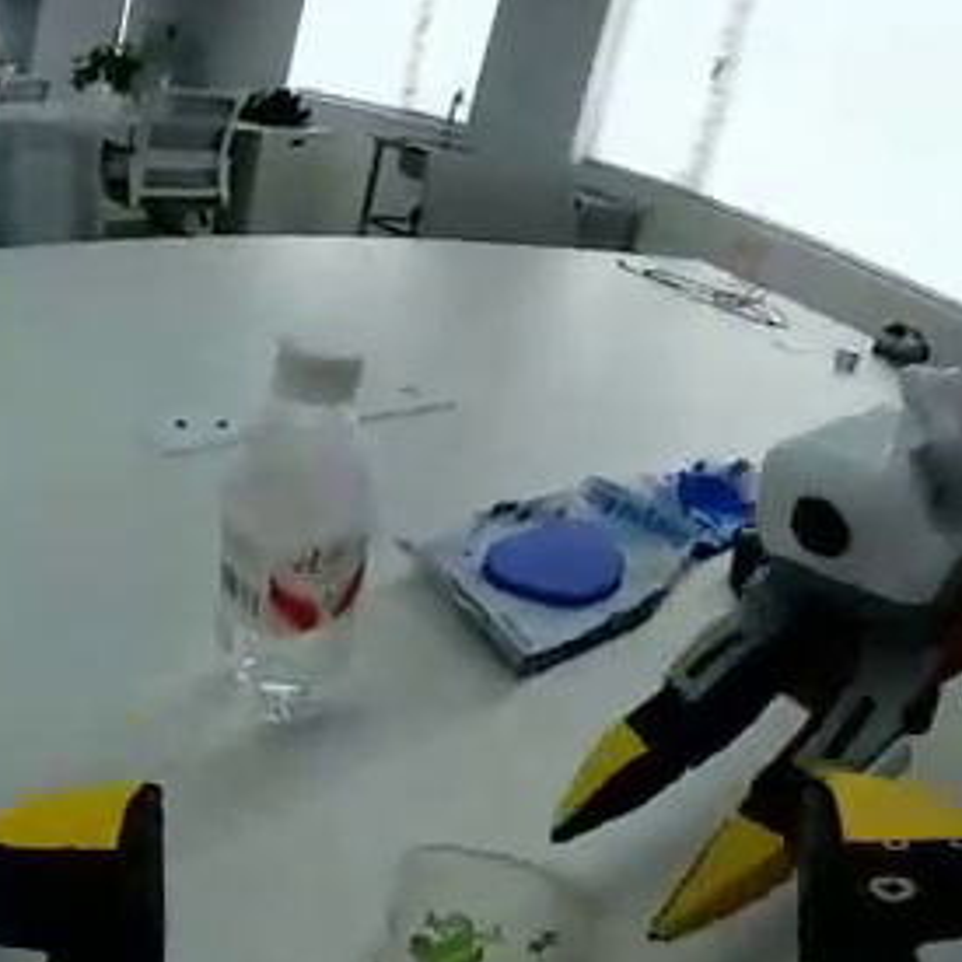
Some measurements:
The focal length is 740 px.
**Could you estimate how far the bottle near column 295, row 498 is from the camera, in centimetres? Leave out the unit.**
26.2

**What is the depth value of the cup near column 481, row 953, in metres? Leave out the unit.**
0.182

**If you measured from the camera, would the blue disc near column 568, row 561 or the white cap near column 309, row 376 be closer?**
white cap

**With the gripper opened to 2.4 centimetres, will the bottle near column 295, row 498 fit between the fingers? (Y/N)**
N

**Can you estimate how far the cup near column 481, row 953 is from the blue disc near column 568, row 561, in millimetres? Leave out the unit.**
308

